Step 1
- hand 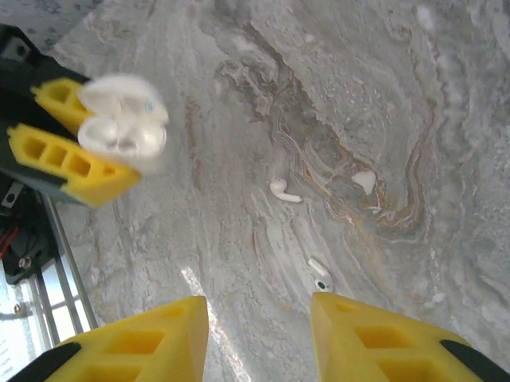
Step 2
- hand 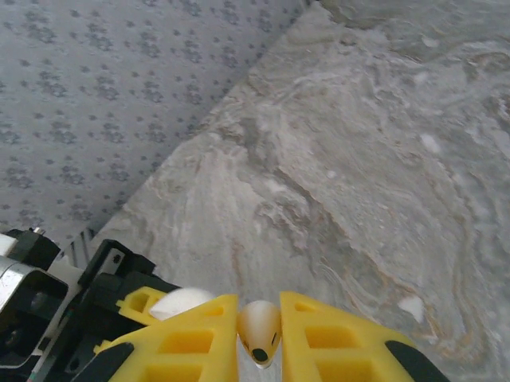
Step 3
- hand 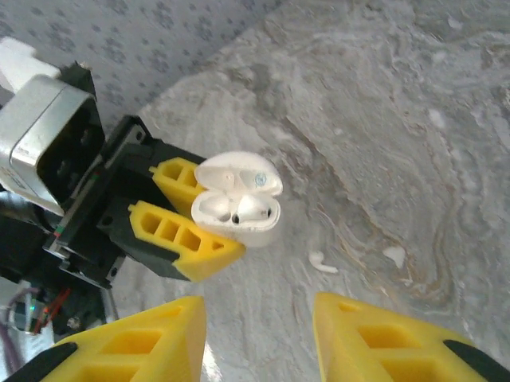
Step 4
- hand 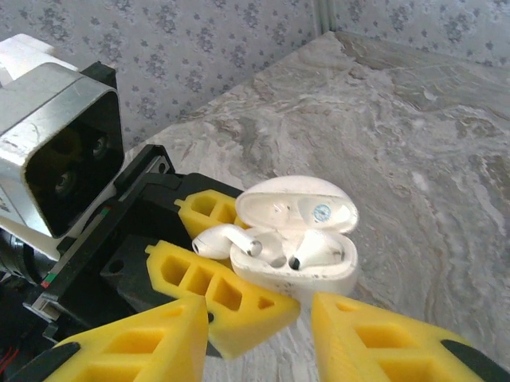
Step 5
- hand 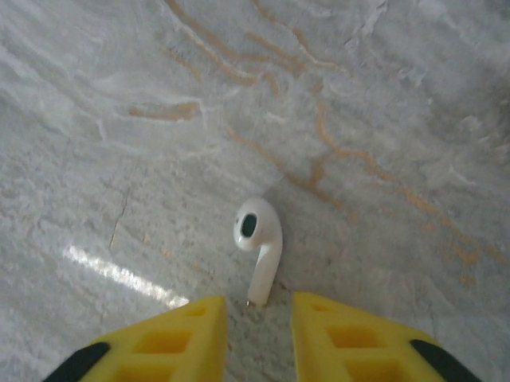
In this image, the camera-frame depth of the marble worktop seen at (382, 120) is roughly 9.4 cm.
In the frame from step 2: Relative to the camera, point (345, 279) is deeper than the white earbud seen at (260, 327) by 22.3 cm.
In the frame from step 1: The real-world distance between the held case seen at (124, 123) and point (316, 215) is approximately 17.5 cm.
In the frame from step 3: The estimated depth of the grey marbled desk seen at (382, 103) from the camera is 40.7 cm.
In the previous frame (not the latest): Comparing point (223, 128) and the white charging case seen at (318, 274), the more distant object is point (223, 128).
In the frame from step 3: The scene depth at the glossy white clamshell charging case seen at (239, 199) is 16.1 cm.
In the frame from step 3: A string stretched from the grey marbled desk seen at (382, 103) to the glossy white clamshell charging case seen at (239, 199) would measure 32.5 cm.
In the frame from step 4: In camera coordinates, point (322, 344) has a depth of 8.1 cm.
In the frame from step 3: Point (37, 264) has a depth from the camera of 37.3 cm.
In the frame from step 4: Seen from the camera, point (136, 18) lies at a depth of 55.4 cm.
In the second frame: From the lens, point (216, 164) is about 53.8 cm away.
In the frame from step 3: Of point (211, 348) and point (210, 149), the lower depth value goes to point (211, 348).
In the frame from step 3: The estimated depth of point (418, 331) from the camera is 6.7 cm.
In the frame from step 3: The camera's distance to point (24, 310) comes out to 44.0 cm.
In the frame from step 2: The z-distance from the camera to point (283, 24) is 72.1 cm.
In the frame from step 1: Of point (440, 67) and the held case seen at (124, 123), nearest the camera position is the held case seen at (124, 123).
